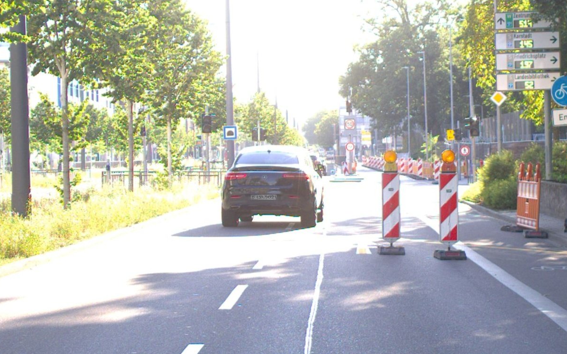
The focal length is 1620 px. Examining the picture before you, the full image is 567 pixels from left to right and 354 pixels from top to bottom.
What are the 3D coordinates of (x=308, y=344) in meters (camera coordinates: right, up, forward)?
(0.20, -1.38, 13.42)

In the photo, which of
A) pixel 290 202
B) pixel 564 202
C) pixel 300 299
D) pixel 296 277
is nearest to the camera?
pixel 300 299

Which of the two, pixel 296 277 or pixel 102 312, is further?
pixel 296 277

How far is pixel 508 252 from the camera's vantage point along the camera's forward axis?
27.0 metres

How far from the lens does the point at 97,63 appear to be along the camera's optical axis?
113 feet

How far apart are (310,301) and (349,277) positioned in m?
3.43

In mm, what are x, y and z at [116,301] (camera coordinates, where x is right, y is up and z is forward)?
(-1778, -1313, 17232)

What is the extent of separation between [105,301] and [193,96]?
3643 centimetres

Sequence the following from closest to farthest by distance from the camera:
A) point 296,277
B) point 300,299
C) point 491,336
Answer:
point 491,336 < point 300,299 < point 296,277

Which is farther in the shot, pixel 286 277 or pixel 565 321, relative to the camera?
pixel 286 277

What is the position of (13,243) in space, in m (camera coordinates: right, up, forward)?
(-3.75, -0.91, 22.57)

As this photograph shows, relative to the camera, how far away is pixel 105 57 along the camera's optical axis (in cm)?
3302

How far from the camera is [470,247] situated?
28.1 m

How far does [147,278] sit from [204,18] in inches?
949

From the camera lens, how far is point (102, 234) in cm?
2959

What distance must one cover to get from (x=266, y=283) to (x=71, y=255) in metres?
5.27

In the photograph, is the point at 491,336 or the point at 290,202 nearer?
the point at 491,336

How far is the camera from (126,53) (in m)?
32.9

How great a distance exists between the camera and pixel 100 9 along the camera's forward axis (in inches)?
1313

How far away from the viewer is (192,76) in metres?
53.4

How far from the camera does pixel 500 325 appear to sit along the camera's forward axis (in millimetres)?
14669

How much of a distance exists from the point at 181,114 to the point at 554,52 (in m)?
13.9

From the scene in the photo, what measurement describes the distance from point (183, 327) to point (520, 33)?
41.6 metres
